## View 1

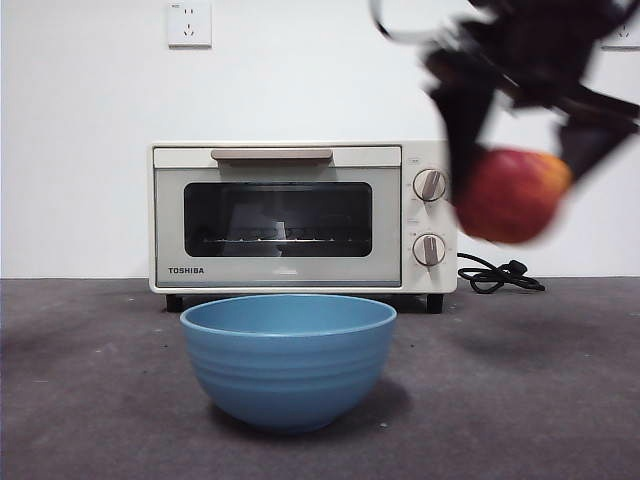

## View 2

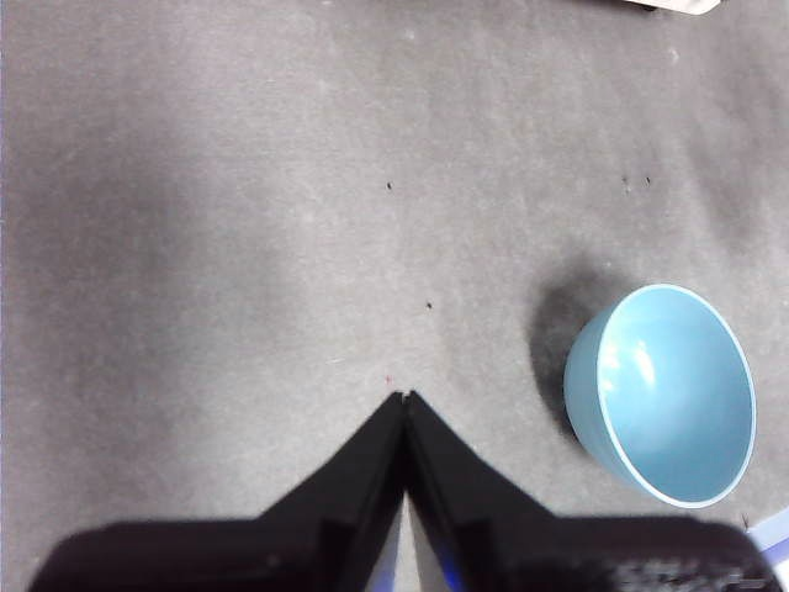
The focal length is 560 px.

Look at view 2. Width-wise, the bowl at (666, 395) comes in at 122 mm.
